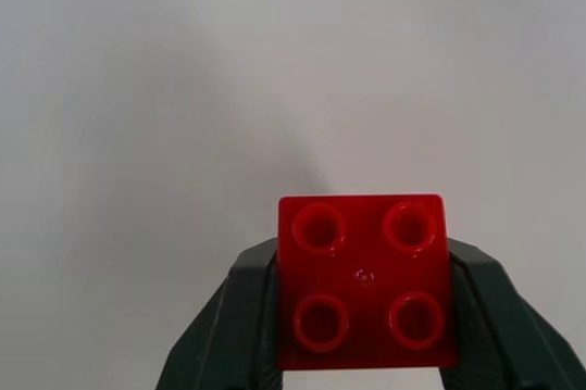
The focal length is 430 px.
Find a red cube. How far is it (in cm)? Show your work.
Location: (366, 296)
Edge pixels: (364, 195), (367, 367)
Span in the image = sqrt((367 - 364)**2 + (367 - 195)**2) = 172 px
Actual span ~ 3.0 cm
Distance = focal length * actual span / span in the image = 430 * 3.0 / 172 = 7.5 cm
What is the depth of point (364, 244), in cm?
7.8
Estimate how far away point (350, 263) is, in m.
0.077
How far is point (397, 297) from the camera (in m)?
0.076
